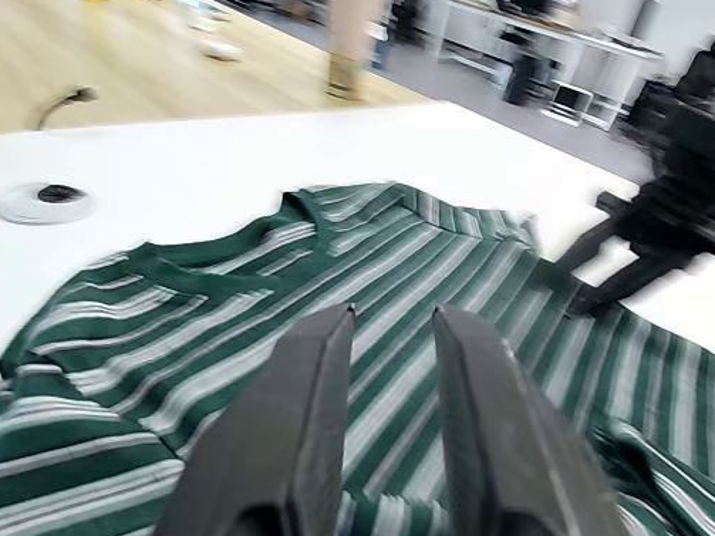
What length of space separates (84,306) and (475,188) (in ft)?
1.299

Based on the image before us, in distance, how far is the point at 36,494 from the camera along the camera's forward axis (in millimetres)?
167

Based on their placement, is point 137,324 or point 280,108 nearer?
point 137,324

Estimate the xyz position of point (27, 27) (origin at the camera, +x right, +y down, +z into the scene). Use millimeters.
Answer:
(-444, -324, 606)

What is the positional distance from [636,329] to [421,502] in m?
0.240

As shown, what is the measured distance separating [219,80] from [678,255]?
581 mm

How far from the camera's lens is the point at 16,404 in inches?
7.44

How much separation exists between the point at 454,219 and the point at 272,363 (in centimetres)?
36.0

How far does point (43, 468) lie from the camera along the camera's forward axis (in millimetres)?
173

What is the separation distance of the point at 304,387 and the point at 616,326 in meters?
0.331

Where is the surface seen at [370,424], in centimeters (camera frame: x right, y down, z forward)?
(0.7, 7.9, 21.7)

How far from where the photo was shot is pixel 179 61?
0.632 meters

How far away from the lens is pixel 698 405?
0.273 m

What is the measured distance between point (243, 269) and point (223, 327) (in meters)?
0.052

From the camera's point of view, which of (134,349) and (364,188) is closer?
(134,349)

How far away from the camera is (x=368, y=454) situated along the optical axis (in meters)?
0.204

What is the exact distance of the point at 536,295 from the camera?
1.094 feet

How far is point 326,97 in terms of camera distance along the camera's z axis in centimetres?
65.6

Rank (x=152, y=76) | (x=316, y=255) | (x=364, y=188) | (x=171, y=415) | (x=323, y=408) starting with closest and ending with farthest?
(x=323, y=408) → (x=171, y=415) → (x=316, y=255) → (x=364, y=188) → (x=152, y=76)

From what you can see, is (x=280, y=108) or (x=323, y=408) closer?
(x=323, y=408)

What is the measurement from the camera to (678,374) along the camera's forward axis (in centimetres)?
29.4

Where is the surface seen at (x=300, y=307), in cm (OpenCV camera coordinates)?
(-3.6, 2.5, 27.3)

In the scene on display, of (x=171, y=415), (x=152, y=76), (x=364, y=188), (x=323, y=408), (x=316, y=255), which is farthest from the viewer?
(x=152, y=76)
